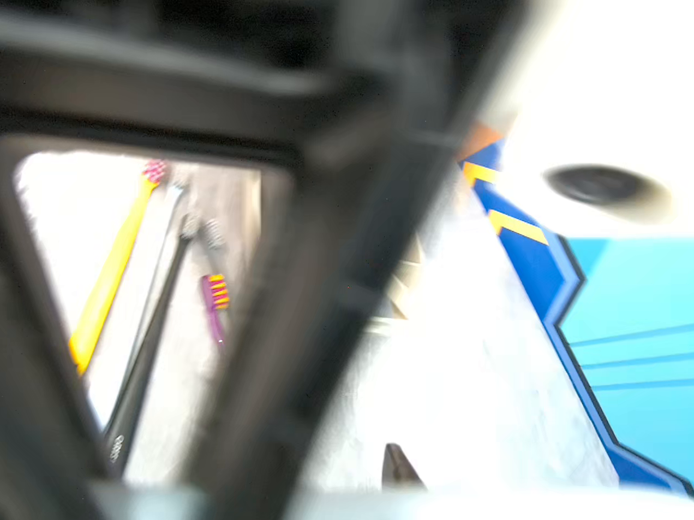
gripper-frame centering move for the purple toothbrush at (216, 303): 69 mm to the left, 60 mm down.
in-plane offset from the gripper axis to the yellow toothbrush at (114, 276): 128 mm to the left, 30 mm down.
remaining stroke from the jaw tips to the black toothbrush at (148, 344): 123 mm.
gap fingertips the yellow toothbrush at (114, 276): 195 mm.
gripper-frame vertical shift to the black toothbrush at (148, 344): 64 mm down.
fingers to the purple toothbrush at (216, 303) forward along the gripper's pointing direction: 160 mm.
